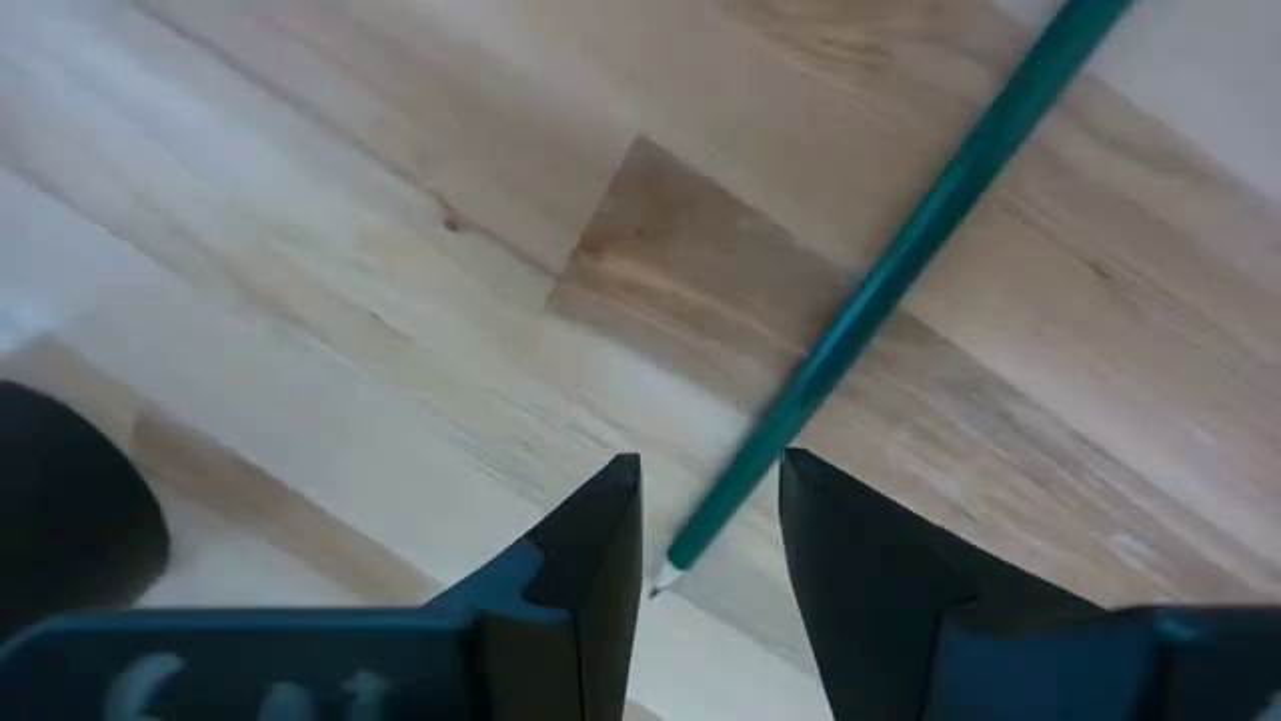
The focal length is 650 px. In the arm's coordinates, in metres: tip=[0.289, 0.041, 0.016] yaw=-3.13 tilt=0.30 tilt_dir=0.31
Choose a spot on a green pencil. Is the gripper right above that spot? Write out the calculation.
Green pencil: at (1073, 33)
Going straight down, the gripper lands at: (743, 381)
Gap right in the image ≈ 0.048 m
Gap up in the image ≈ 0.068 m
Image right, in the arm's axes = (cos(yaw), sin(yaw)) = (cos(-3.13), sin(-3.13)) = (-1.000, -0.012)
Image up, in the arm's axes = (-sin(yaw), cos(yaw)) = (0.012, -1.000)
Move = gap right × image right + gap up × image up = 0.048 × (-1.000, -0.012) + 0.068 × (0.012, -1.000) = (-0.047, -0.069) m
New position = tip + move = (0.289, 0.041) + (-0.047, -0.069) = (0.242, -0.028) m
Distance to move = √((-0.047)² + (-0.069)²) = 0.083 m
Lined up (within 0.02 m)? 0.083 ≥ 0.02, so no
